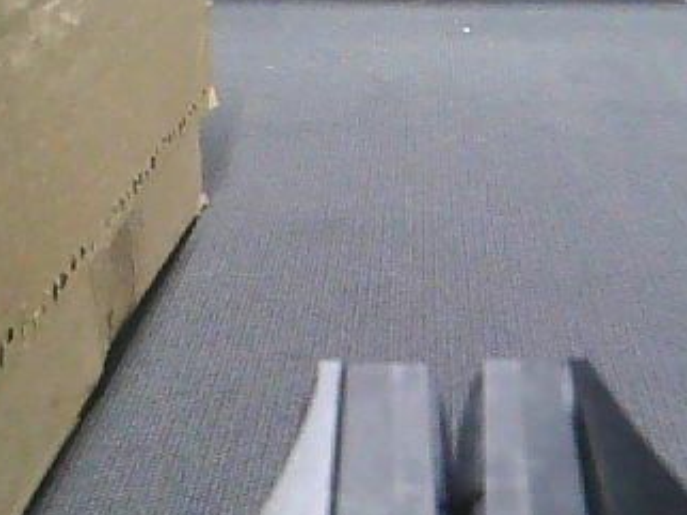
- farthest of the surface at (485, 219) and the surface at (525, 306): The surface at (485, 219)
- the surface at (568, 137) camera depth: 59.9 cm
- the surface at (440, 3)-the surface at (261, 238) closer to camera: The surface at (261, 238)
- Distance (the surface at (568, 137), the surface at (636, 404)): 25.3 cm
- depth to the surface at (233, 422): 37.9 cm
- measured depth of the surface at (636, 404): 37.9 cm
